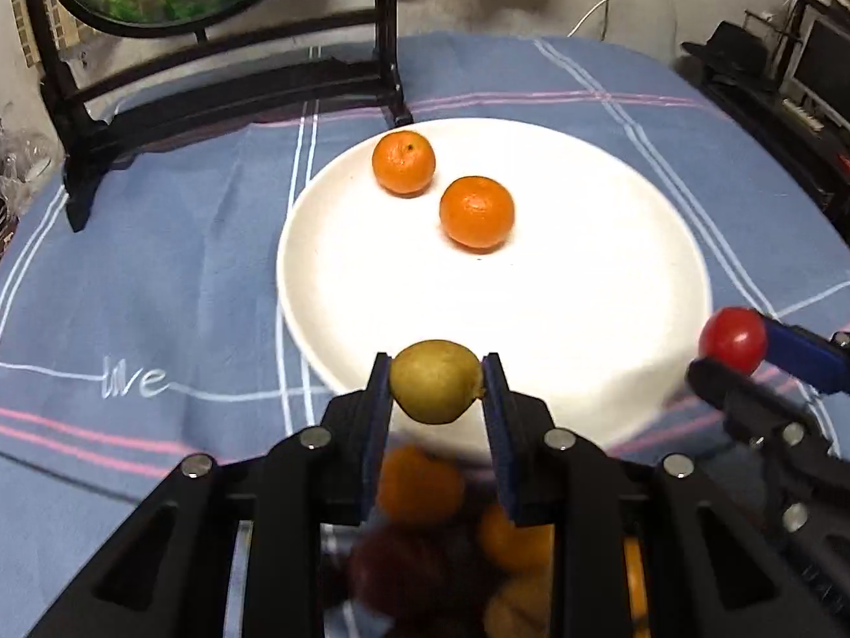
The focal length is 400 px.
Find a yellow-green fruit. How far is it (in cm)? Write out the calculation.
Location: (433, 378)
Edges: (390, 382), (482, 382)
Size in pixels = 482 − 390 = 92 px
True size ≈ 2.6 cm
Depth = focal length × true size / size in pixels = 400 × 2.6 / 92 = 11.3 cm
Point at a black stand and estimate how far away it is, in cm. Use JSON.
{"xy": [307, 85], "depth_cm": 33.5}
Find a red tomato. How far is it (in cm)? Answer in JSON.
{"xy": [732, 337], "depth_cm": 10.5}
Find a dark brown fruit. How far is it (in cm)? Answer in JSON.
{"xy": [397, 571], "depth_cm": 11.0}
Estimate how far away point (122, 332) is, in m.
0.20
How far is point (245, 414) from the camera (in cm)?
17.6
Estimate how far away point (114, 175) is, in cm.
31.5
